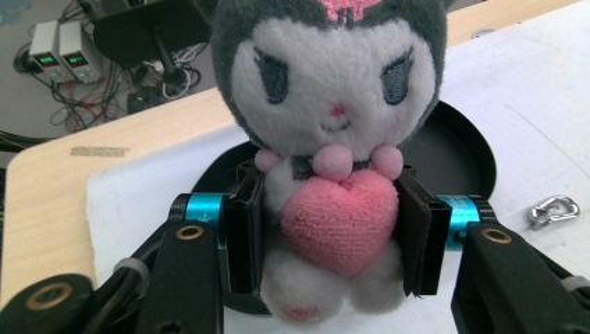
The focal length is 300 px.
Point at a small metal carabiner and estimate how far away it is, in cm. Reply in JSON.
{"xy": [558, 209], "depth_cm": 28.3}
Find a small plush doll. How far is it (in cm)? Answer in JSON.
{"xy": [329, 64], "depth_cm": 5.2}
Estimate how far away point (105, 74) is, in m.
1.28
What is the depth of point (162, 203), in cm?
29.1
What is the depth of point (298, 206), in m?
0.07
